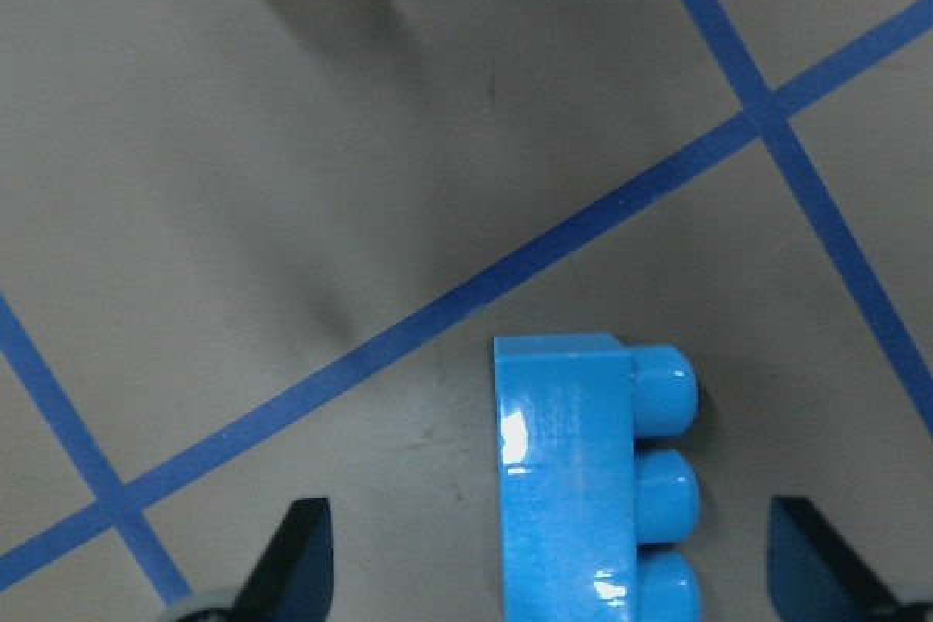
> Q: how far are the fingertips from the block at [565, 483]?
Roughly 1.6 inches.
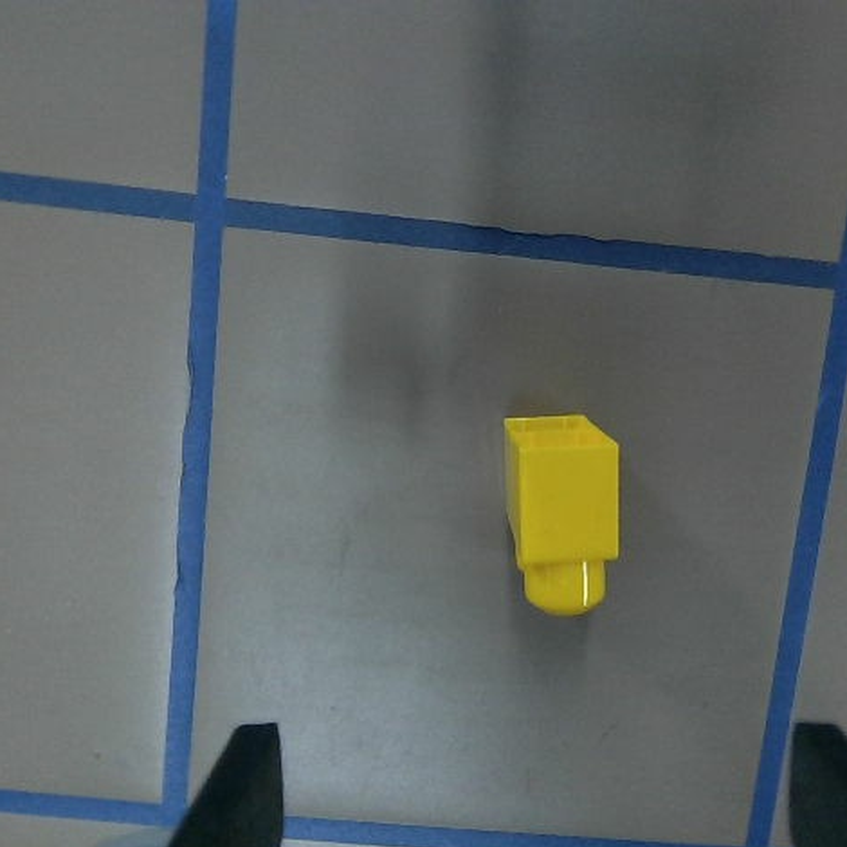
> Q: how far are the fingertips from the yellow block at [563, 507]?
Roughly 4.1 inches.
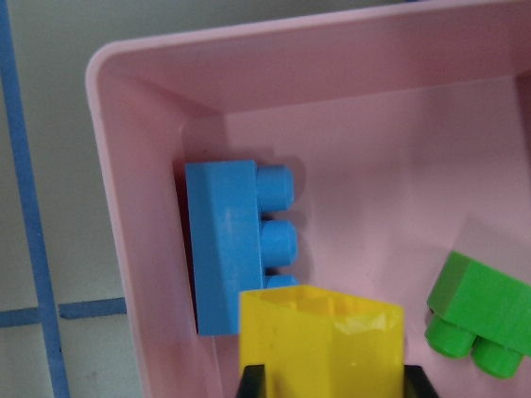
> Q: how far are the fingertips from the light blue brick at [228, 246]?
Roughly 4.2 inches.
